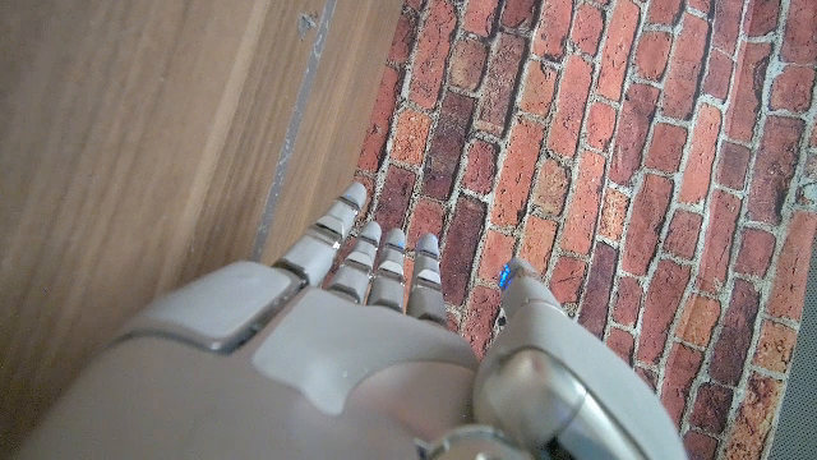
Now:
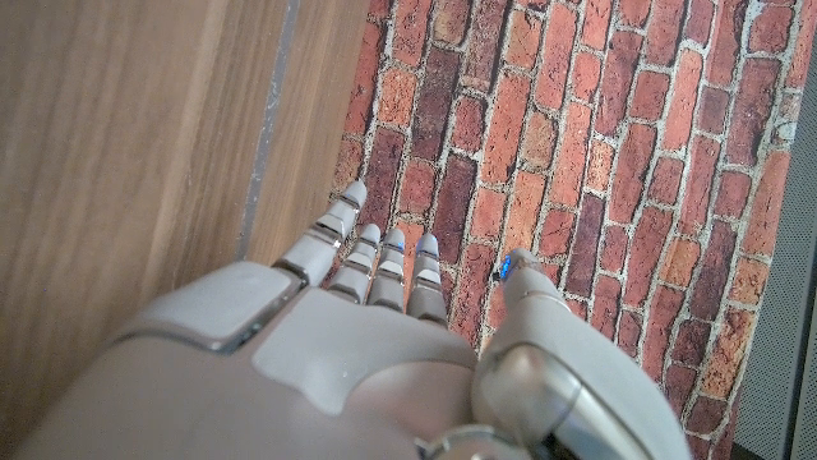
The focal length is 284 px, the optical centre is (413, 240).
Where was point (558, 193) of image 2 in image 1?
[569, 240]
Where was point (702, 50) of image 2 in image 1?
[721, 105]
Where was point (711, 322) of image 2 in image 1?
[733, 388]
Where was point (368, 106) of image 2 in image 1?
[382, 145]
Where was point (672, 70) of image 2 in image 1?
[689, 124]
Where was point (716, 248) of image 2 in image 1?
[738, 308]
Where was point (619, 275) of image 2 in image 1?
[633, 329]
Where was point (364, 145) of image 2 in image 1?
[376, 182]
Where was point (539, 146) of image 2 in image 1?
[551, 192]
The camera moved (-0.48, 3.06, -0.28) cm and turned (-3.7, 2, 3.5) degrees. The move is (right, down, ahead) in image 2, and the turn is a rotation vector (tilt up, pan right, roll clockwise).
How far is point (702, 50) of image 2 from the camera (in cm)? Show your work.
Match in image 1: (721, 105)
Lens distortion: small, but non-square pixels can throw off triangulation
Estimated depth ≈ 54.6 cm
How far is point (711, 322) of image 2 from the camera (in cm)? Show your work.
Match in image 1: (733, 388)
Lens distortion: small, but non-square pixels can throw off triangulation
Estimated depth ≈ 57.0 cm
